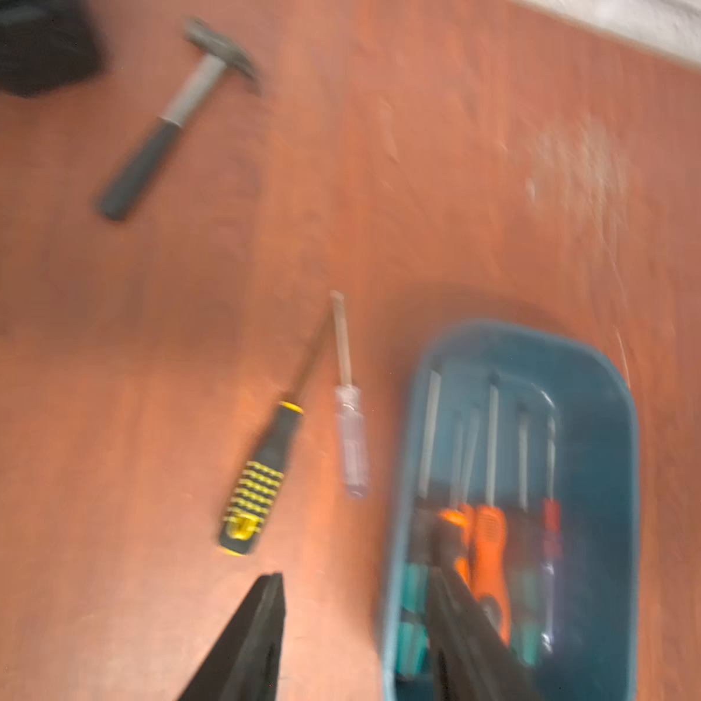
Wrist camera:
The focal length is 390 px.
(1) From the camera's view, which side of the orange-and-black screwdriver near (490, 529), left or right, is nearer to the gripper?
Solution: left
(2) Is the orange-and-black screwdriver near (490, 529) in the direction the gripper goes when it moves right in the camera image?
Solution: yes
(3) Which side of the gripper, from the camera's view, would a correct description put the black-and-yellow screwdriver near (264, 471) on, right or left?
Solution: left
